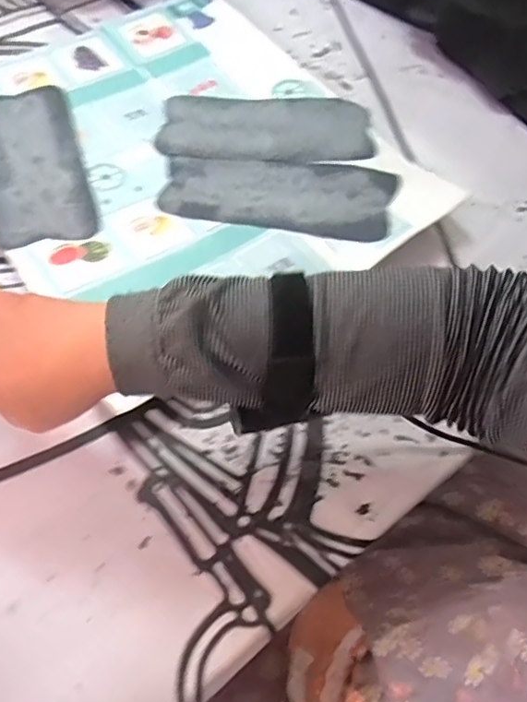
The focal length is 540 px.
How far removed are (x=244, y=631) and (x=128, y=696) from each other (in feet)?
0.26

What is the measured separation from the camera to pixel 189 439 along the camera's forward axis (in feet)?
1.38

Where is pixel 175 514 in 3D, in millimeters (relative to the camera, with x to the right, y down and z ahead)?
(-63, 118, 393)

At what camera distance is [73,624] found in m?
0.35

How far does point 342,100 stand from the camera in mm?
617

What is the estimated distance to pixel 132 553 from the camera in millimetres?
377

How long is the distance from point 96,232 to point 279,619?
14.47 inches

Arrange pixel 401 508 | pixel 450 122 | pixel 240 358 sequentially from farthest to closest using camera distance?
pixel 450 122 > pixel 401 508 > pixel 240 358

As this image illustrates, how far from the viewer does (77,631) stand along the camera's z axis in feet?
1.15

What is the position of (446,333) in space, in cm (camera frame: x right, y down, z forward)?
(9.9, -0.9, 29.4)

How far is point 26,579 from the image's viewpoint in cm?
35.9

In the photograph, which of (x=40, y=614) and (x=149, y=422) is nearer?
(x=40, y=614)

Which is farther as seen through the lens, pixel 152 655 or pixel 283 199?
pixel 283 199

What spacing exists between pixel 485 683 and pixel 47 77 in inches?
27.89

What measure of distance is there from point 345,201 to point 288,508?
0.31 metres

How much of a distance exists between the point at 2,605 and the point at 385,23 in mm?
794

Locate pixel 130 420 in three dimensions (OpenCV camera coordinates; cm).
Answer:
(-10.4, 5.4, 42.6)

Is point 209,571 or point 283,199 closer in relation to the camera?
point 209,571

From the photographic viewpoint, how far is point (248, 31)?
0.69 meters

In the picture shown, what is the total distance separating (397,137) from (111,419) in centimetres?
44.5

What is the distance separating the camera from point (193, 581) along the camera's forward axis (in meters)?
0.37

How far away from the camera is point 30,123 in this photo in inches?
23.01

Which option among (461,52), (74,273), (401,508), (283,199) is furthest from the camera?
(461,52)
